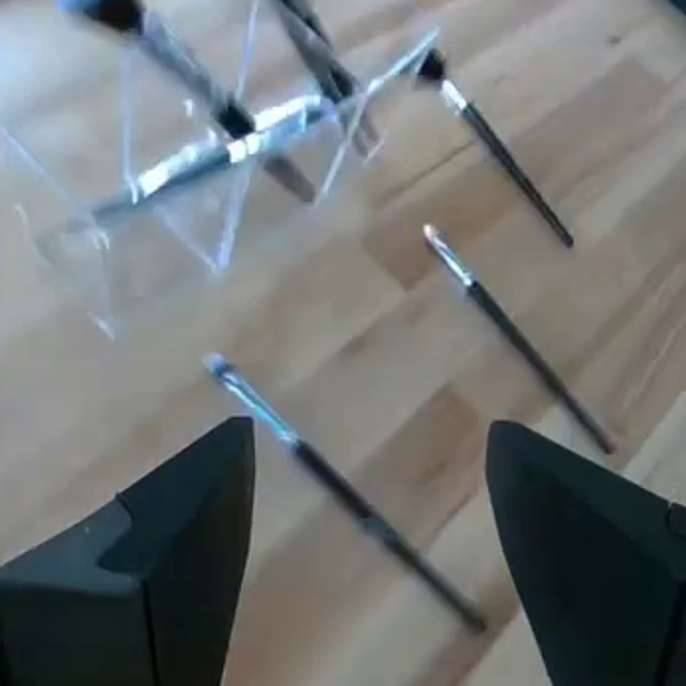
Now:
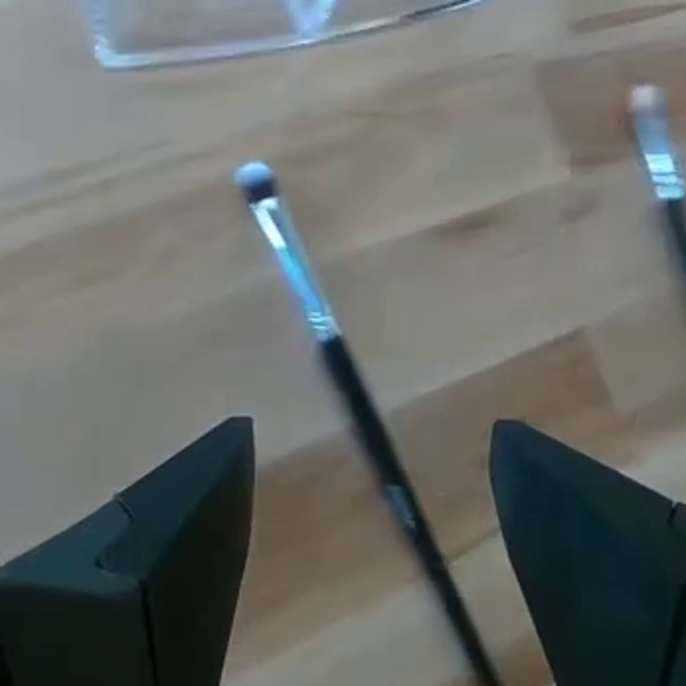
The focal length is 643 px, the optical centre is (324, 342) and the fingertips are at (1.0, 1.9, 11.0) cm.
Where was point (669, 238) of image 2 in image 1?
[477, 308]
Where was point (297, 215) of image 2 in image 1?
[249, 375]
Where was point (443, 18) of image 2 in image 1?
[295, 228]
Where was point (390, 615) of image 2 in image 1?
[397, 602]
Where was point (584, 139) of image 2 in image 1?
[405, 269]
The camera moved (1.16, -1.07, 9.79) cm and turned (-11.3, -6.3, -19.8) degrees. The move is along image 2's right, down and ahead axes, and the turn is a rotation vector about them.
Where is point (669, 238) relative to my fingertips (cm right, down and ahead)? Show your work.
Same point in image 1: (477, 308)
Lens distortion: small
With the camera's turn undone = (477, 308) rotated by (11.3, 6.3, 19.8) degrees = (582, 247)
Disparity in x = 582 − 669 = -87 px
Pixels from centre = 582 − 324 = 258 px
Depth = (focal length × move right − pixels from centre × move ahead) / disparity = (643 × 1.16 − 258 × 9.79) / (-87) = (745.88 − 2525.82) / (-87) = -1779.94 / (-87) = 20.5 cm
Right of the camera = (x − centre x) × depth / focal length = (669 − 324) × 20.5 / 643 = 11.0 cm
Down from the camera = (y − centre y) × depth / focal length = (238 − 342) × 20.5 / 643 = -3.3 cm
Offset = (right, down, depth) − fingertips = (11.0, -3.3, 20.5) − (1.0, 1.9, 11.0) = (10.0, -5.2, 9.5) cm
If I closed now, would that point be between the fingertips? no
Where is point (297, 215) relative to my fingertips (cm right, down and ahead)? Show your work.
Same point in image 1: (249, 375)
Lens distortion: small
With the camera's turn undone = (249, 375) rotated by (11.3, 6.3, 19.8) degrees = (334, 235)
Disparity in x = 334 − 297 = 37 px
Pixels from centre = 334 − 324 = 10 px
Depth = (focal length × move right − pixels from centre × move ahead) / disparity = (643 × 1.16 − 10 × 9.79) / 37 = (745.88 − 97.9) / 37 = 647.98 / 37 = 17.5 cm
Right of the camera = (x − centre x) × depth / focal length = (297 − 324) × 17.5 / 643 = -0.7 cm
Down from the camera = (y − centre y) × depth / focal length = (215 − 342) × 17.5 / 643 = -3.5 cm
Offset = (right, down, depth) − fingertips = (-0.7, -3.5, 17.5) − (1.0, 1.9, 11.0) = (-1.7, -5.4, 6.5) cm
If I closed now, would that point be between the fingertips? no
